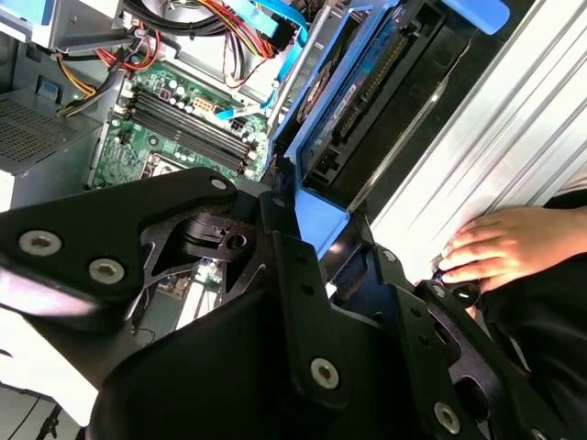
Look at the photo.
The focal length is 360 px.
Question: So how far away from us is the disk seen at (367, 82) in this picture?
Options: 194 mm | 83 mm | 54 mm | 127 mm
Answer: 127 mm

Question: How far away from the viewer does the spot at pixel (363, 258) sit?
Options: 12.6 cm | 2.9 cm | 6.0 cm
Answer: 12.6 cm

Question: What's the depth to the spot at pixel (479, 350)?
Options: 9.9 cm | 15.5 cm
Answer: 9.9 cm

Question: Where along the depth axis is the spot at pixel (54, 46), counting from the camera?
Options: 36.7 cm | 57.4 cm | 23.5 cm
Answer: 23.5 cm

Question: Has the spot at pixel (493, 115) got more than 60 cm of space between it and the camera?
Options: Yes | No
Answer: No

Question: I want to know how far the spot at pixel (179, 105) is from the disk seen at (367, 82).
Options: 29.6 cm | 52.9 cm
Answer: 29.6 cm

